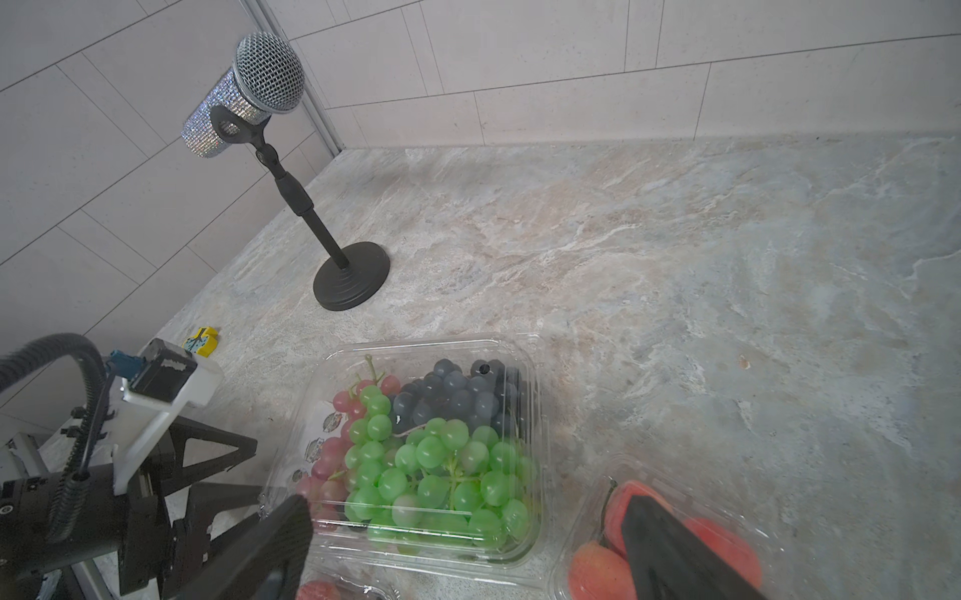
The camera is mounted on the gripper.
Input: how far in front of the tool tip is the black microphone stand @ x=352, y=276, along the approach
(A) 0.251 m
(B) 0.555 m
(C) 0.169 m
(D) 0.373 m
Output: D
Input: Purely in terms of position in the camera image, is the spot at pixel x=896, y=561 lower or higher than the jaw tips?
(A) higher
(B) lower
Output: B
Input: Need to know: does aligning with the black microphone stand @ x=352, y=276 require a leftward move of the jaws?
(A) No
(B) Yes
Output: B
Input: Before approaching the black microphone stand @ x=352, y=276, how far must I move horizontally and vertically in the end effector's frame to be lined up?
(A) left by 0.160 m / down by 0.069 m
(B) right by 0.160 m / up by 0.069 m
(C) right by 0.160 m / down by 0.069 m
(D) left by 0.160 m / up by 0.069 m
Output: A
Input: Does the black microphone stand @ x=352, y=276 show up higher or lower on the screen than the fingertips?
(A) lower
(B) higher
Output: B
